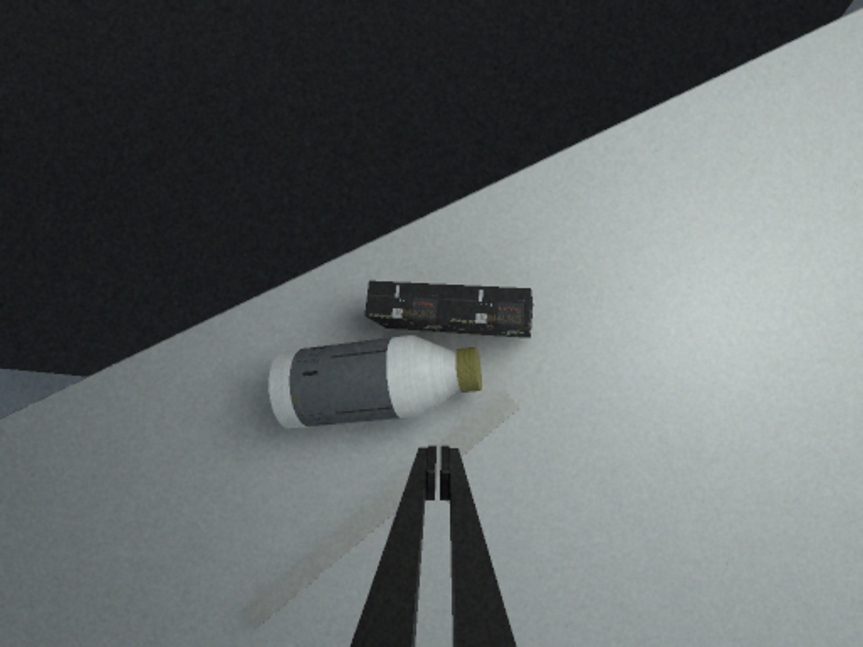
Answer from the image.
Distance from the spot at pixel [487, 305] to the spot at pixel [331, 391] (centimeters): 12
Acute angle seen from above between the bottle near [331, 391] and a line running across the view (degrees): 5
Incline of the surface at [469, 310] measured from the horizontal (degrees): 0
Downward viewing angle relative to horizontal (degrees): 74
